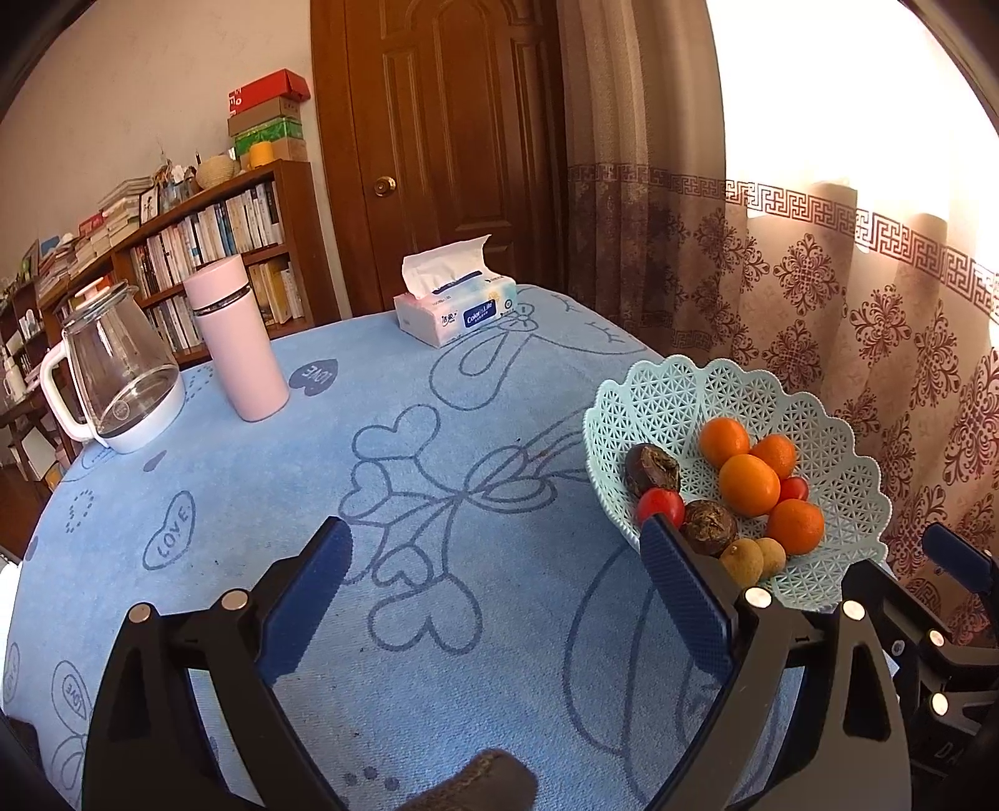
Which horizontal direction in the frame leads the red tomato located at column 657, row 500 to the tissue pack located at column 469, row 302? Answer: left
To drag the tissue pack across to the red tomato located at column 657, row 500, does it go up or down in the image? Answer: down
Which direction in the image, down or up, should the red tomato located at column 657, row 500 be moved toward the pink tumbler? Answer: up
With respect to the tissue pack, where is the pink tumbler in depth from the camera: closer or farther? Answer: closer
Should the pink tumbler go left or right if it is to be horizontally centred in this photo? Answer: right
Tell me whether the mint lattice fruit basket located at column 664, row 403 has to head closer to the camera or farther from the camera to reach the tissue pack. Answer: farther
